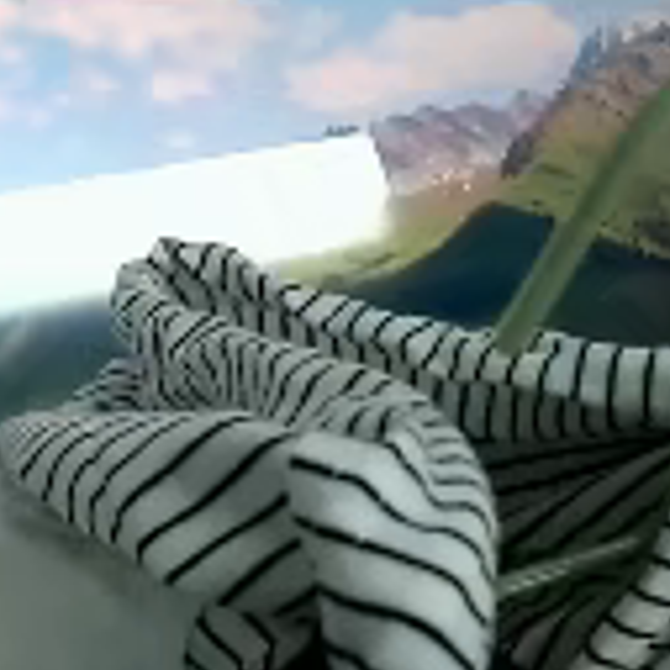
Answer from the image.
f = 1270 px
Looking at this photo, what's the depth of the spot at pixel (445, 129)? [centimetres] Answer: around 69.0 cm
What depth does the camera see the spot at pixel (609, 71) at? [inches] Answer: around 29.0 in
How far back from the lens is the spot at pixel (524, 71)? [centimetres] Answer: around 71.9 cm
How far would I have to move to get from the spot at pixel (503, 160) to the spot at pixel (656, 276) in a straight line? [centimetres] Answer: around 10.6 cm
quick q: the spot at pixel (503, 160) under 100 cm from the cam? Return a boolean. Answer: true
